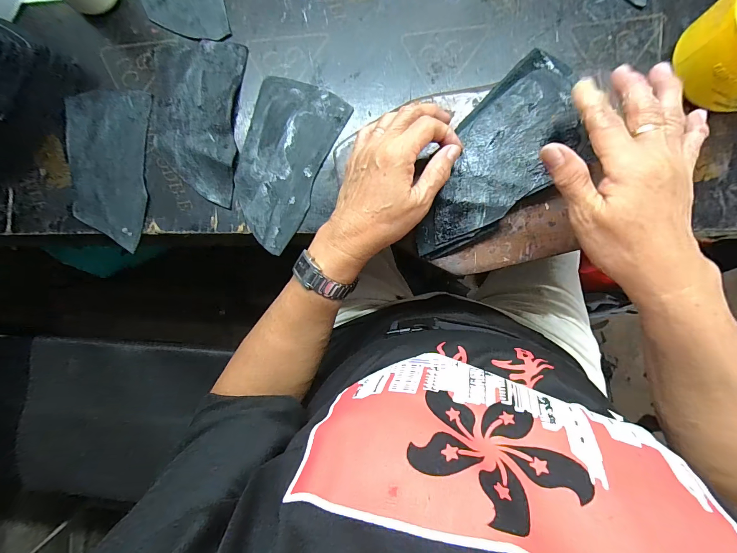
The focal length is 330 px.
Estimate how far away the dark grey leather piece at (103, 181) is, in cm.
34.6
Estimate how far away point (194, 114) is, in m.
0.341
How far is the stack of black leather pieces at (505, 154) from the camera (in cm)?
29.4
